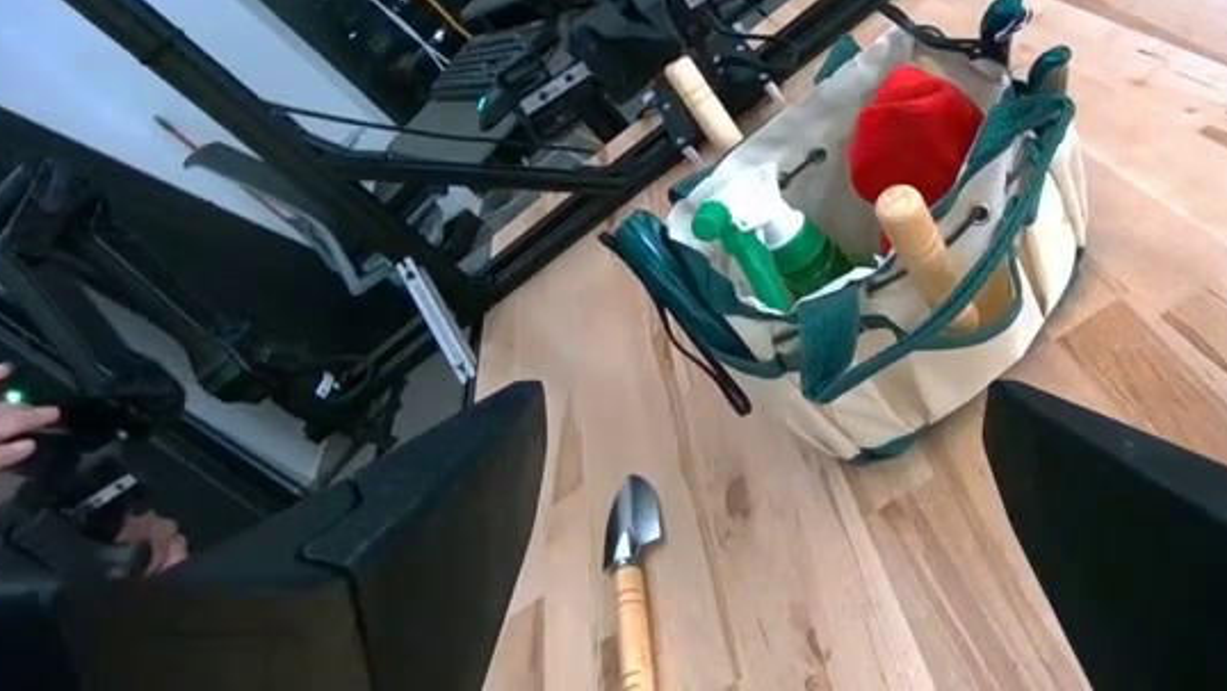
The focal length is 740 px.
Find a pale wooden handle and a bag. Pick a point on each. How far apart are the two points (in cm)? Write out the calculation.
Pale wooden handle: pixel (637, 655), depth ≈ 40.5 cm
Bag: pixel (856, 363), depth ≈ 30.8 cm
Difference across the image ≈ 20.0 cm
Depth difference = 40.5 - 30.8 = 9.7 cm
Distance = sqrt(difference across the image^2 + depth difference^2) = sqrt(20.0^2 + 9.7^2) = 22.2 cm
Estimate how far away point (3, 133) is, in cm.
239.5
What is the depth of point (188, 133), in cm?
294.5
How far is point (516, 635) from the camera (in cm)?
48.3
